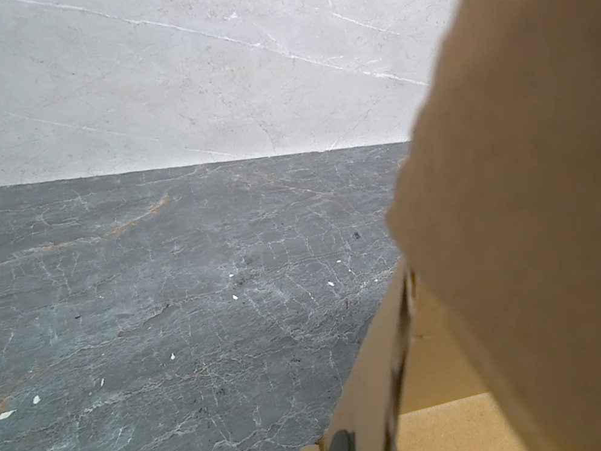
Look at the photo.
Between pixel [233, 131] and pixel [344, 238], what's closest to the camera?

pixel [344, 238]

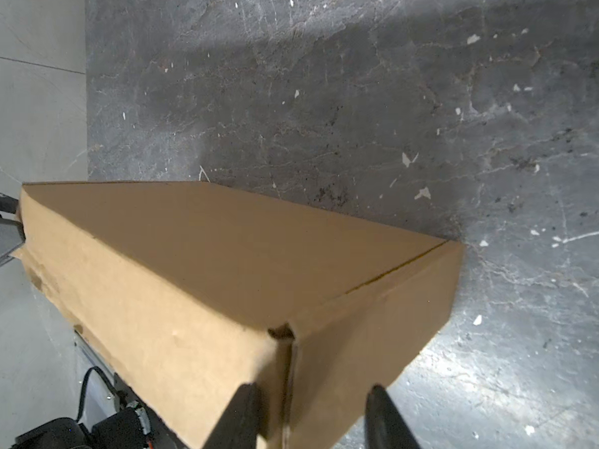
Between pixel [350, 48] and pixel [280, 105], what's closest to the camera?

pixel [350, 48]

